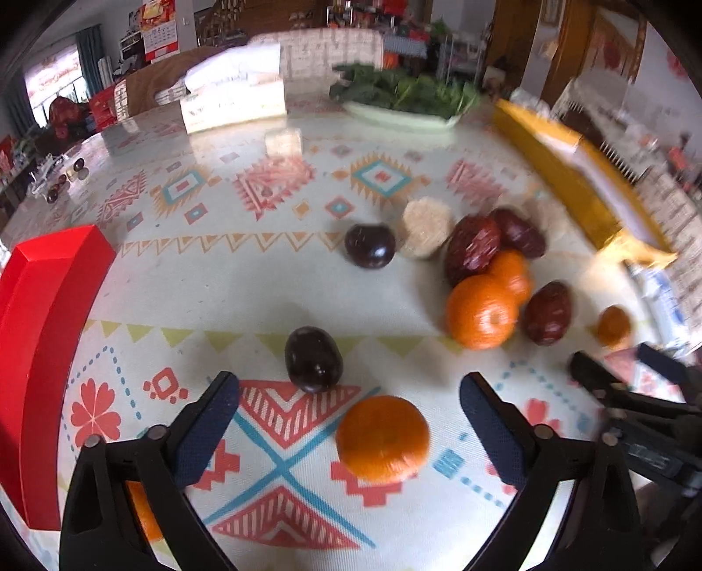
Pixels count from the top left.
1. how far is point (x=478, y=113) from point (x=364, y=400) in real life
Answer in mm.
508 millimetres
2. I'm wondering how far point (x=504, y=422) is from point (x=229, y=186). Answer in mm.
241 millimetres
3. How far does point (x=364, y=400) lie from the point of view of this shot in mm?
97 millimetres
4. what depth is point (x=504, y=422) at
Answer in mm.
70 millimetres
5. Give me the range from the camera to point (x=542, y=222). Answer in mm.
162 millimetres
6. Find the distance between point (x=346, y=100) and the camera. Answer in mm.
268 millimetres
